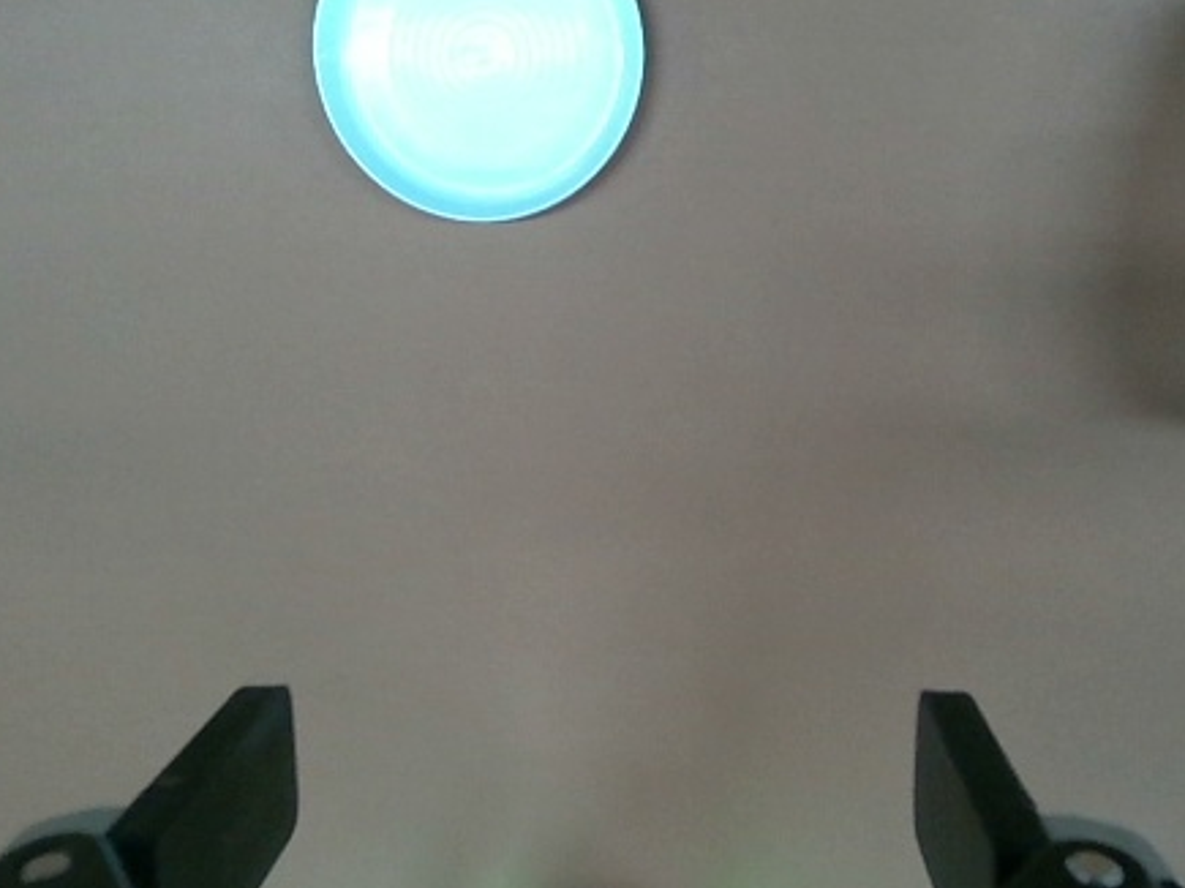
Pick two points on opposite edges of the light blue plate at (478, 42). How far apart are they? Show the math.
Actual size ≈ 18.3 cm
Opposite edges: (314, 49), (641, 49)
Size in pixels = 641 - 314 = 327 px
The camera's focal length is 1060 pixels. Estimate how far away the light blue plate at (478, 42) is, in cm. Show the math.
Distance from the camera = focal length * actual size / size in pixels = 1060 * 18.3 / 327 = 59.3 cm
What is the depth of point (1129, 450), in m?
0.634
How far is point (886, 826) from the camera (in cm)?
69.3
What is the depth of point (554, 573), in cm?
66.4
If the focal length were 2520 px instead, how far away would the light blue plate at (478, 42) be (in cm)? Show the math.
Distance from the camera = focal length * actual size / size in pixels = 2520 * 18.3 / 327 = 141.0 cm
